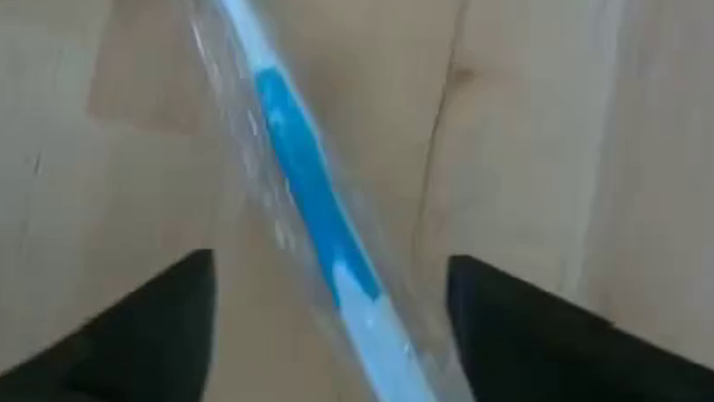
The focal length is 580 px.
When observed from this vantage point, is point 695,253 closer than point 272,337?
No

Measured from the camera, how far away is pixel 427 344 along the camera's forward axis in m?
0.151

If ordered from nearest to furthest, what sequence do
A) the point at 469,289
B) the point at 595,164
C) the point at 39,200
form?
the point at 469,289, the point at 39,200, the point at 595,164

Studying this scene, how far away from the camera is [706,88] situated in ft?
0.553

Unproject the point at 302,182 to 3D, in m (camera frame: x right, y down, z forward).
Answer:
(-0.014, -0.005, 0.141)

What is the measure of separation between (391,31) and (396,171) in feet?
0.120

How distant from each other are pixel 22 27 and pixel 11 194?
42 mm

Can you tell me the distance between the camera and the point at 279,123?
0.140 meters

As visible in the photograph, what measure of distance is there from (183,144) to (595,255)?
111 millimetres

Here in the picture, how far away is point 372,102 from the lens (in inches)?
5.88

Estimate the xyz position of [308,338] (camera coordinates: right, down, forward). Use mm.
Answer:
(-13, 34, 145)

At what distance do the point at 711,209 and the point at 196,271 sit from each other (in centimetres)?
14.2

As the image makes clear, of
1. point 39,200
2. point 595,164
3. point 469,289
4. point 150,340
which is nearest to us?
point 150,340

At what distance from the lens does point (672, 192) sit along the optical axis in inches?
6.53

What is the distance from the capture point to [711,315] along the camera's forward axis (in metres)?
0.167

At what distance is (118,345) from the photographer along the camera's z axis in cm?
6.7

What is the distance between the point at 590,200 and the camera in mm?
161

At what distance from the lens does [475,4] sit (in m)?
0.156

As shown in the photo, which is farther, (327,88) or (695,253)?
(695,253)

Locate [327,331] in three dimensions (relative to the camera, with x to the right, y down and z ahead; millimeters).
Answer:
(-8, 33, 146)

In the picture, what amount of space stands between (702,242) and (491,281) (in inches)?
3.95

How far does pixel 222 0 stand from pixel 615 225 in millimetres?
118
